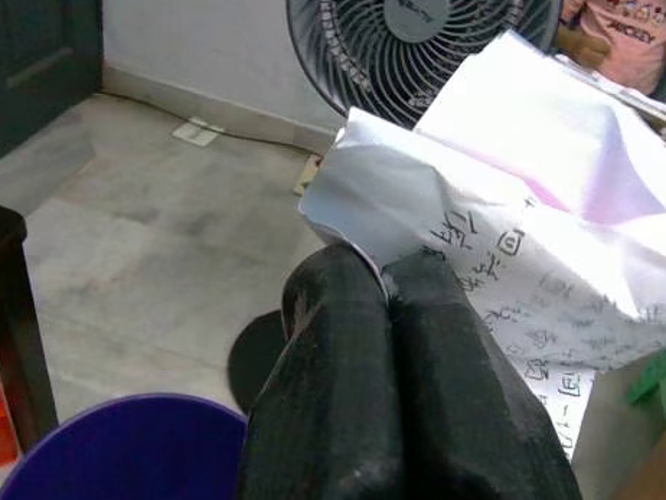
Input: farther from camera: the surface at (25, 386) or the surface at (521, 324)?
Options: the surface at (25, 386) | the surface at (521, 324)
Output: the surface at (25, 386)
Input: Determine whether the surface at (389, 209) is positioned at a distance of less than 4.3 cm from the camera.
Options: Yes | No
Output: No
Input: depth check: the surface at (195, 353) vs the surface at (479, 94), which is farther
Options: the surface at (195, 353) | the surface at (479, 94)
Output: the surface at (195, 353)
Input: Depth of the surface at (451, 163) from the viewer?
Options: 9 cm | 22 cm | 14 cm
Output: 9 cm
